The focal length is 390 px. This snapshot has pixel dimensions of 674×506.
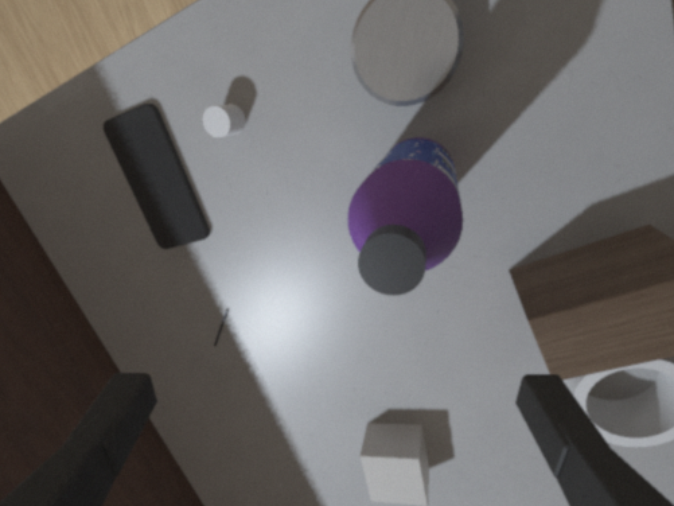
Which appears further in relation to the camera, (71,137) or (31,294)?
(31,294)

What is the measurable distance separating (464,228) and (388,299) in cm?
10.9

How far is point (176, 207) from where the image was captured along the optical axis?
1.401 ft

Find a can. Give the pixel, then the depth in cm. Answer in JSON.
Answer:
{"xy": [406, 46], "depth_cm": 29.3}

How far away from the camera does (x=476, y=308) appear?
1.300ft

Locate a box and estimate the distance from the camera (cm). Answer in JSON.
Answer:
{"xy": [396, 463], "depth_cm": 43.4}

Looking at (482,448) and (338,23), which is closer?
(338,23)

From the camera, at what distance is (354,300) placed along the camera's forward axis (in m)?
0.427

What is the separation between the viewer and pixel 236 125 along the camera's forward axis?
364 millimetres

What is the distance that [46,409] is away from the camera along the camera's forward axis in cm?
49.2

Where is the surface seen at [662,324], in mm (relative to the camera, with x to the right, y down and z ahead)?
(222, 49, 269)

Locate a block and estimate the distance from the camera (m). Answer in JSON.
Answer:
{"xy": [604, 303], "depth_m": 0.273}

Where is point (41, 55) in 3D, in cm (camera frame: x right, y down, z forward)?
(-88.8, -59.1, 116.9)

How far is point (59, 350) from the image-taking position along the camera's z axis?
0.524m

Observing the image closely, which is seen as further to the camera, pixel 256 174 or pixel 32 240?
pixel 32 240

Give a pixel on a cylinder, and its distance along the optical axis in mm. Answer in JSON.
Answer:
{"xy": [223, 120], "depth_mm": 353}

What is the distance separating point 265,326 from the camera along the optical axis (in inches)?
18.47

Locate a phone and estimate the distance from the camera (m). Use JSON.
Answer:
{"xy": [156, 176], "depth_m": 0.419}

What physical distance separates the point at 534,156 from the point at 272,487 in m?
0.558

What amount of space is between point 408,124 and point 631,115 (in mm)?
171

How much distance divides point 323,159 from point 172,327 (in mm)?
302

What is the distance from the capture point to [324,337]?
0.454 meters

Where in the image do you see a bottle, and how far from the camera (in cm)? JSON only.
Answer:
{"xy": [410, 206], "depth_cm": 19.6}
